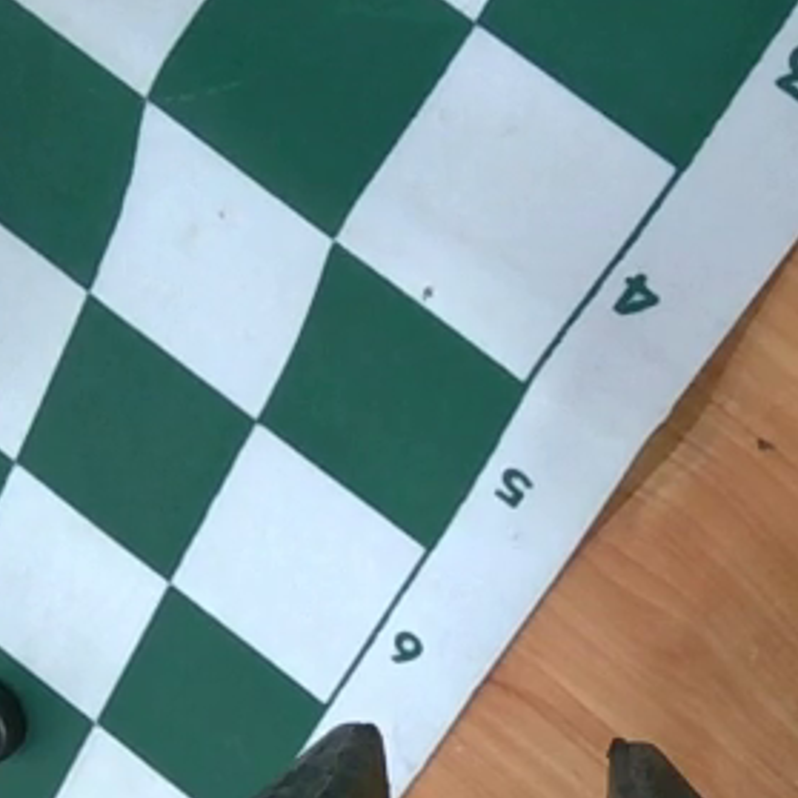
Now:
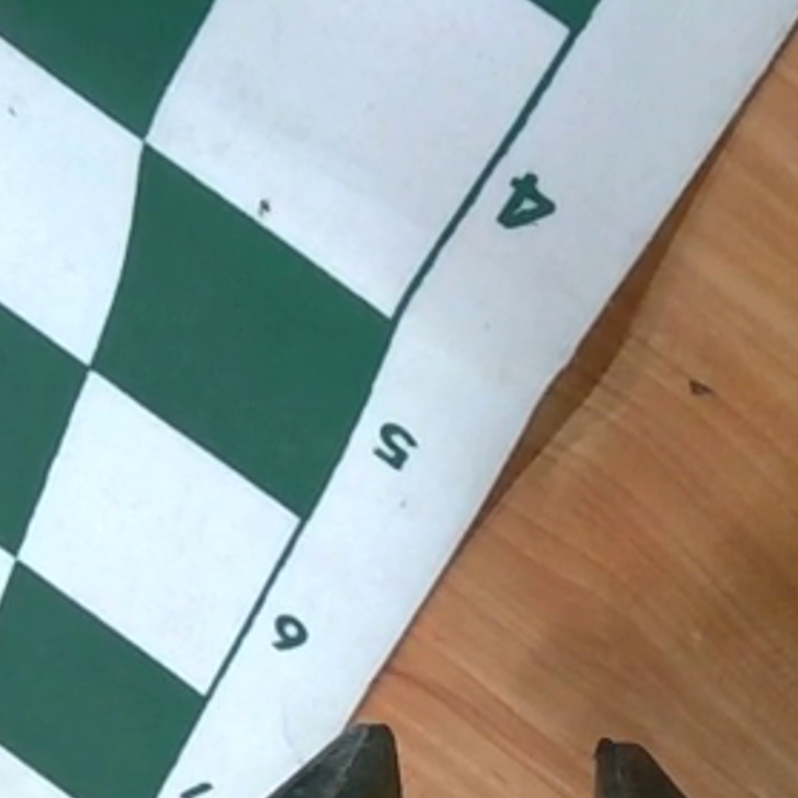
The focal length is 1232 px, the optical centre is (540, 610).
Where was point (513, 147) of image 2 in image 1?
[628, 253]
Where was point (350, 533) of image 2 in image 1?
[467, 561]
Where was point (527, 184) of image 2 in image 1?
[638, 282]
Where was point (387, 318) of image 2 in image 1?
[520, 383]
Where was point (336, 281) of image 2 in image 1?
[481, 352]
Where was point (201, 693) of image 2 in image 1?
[322, 702]
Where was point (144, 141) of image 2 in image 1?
[334, 240]
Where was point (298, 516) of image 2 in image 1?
[424, 547]
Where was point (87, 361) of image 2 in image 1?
[255, 416]
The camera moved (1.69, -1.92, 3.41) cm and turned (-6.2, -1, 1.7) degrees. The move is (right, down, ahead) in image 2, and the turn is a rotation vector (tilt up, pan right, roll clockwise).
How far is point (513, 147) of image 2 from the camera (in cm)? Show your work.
Same point in image 1: (628, 253)
Lens distortion: small
Corrected for the turn = (628, 253) rotated by (6.2, 1, -1.7) degrees = (640, 100)
Parallax in x = 640 - 513 = 127 px
Pixels from centre = 640 - 540 = 100 px
Depth = (focal length · move right - pixels from centre · move ahead) / parallax = (1232 · 1.69 - 100 · 3.41) / 127 = (2082.08 - 341) / 127 = 1741.08 / 127 = 13.7 cm
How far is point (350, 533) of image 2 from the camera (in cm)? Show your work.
Same point in image 1: (467, 561)
Lens distortion: small
Corrected for the turn = (467, 561) rotated by (6.2, 1, -1.7) degrees = (485, 428)
Parallax in x = 485 - 350 = 135 px
Pixels from centre = 485 - 540 = -55 px
Depth = (focal length · move right - pixels from centre · move ahead) / parallax = (1232 · 1.69 - (-55) · 3.41) / 135 = (2082.08 - (-187.55)) / 135 = 2269.63 / 135 = 16.8 cm
